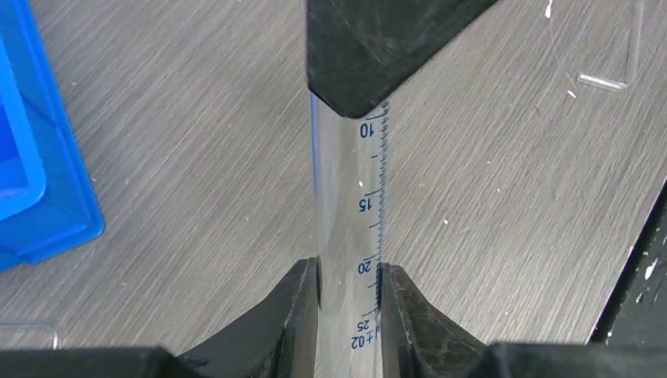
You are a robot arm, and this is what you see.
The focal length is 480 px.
If I'm looking through this camera, how far away is the spot at [163, 179], in mm? Just the number. 369
Figure out whether the spot at [587, 210] or the spot at [148, 26] is nearer the camera. spot at [587, 210]
Which is farther from the spot the photo was taken from, the spot at [597, 335] or the spot at [251, 329]? spot at [597, 335]
